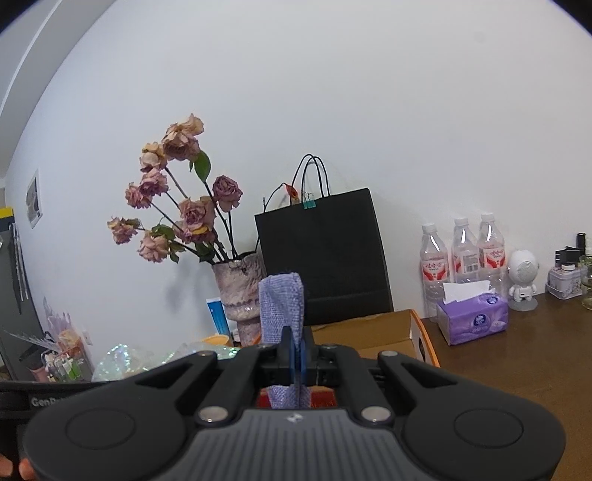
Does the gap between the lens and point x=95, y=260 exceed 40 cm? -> Yes
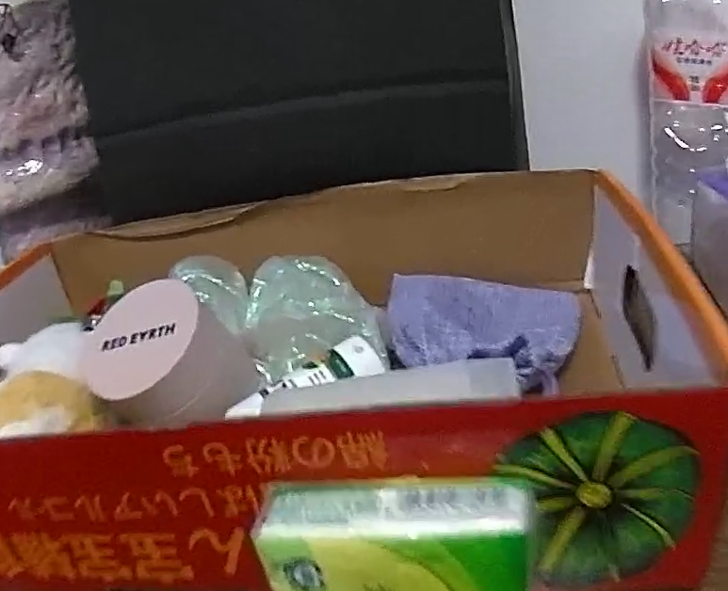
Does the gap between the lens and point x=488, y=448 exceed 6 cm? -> Yes
